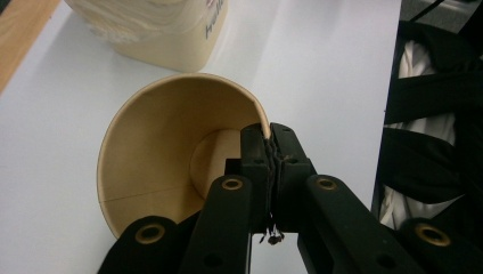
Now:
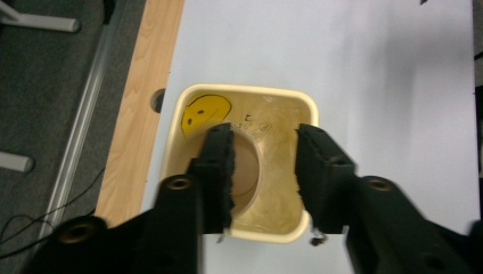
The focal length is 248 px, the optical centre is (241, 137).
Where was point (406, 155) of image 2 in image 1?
[330, 37]
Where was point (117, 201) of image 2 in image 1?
[10, 39]
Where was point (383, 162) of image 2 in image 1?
[307, 39]
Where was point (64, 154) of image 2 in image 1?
out of view
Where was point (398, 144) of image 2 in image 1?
[324, 27]
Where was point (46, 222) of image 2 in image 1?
out of view
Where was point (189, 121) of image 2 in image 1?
out of view
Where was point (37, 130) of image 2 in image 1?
out of view
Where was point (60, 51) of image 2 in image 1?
out of view
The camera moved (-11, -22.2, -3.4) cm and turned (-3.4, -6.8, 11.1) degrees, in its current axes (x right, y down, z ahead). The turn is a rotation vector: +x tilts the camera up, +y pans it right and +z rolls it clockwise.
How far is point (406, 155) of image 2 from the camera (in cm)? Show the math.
Same point in image 1: (330, 37)
Lens distortion: small
With the camera's turn undone = (330, 37) rotated by (3.4, 6.8, -11.1) degrees = (343, -5)
Disparity in y = -5 - 155 = -160 px
Pixels from centre = -5 - 137 = -142 px
Depth = (focal length * move down - pixels from centre * move ahead) / disparity = (248 * (-22.2) - (-142) * (-3.4)) / (-160) = (-5505.6 - 482.8) / (-160) = -5988.4 / (-160) = 37.4 cm
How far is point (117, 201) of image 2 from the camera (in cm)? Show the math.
Same point in image 1: (10, 39)
Lens distortion: small
With the camera's turn undone = (10, 39) rotated by (3.4, 6.8, -11.1) degrees = (42, 73)
Disparity in y = 73 - 201 = -128 px
Pixels from centre = 73 - 137 = -64 px
Depth = (focal length * move down - pixels from centre * move ahead) / disparity = (248 * (-22.2) - (-64) * (-3.4)) / (-128) = (-5505.6 - 217.6) / (-128) = -5723.2 / (-128) = 44.7 cm
